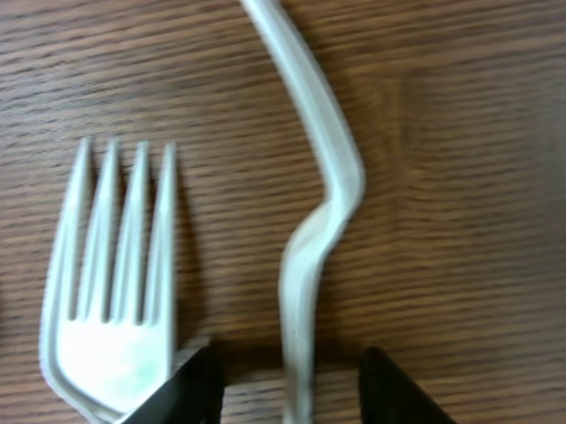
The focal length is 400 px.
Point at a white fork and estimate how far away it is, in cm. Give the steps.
Pixel: (109, 328)
Opposite edges: (46, 286), (173, 286)
Size in the image = 173 − 46 = 127 px
Real size ≈ 3.0 cm
Depth = focal length × real size ÷ size in the image = 400 × 3.0 ÷ 127 = 9.4 cm
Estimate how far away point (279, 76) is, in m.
0.09
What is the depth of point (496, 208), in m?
0.09
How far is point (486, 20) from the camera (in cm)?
8.3
